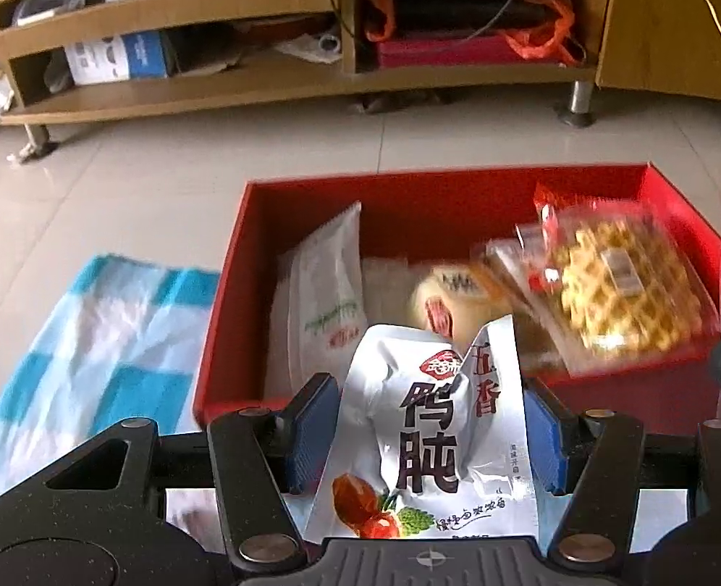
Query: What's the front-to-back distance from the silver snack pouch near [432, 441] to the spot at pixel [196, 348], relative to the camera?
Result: around 19.0 cm
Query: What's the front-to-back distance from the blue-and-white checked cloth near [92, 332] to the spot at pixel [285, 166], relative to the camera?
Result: around 54.7 cm
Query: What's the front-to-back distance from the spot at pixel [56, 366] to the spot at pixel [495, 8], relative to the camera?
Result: around 45.0 cm
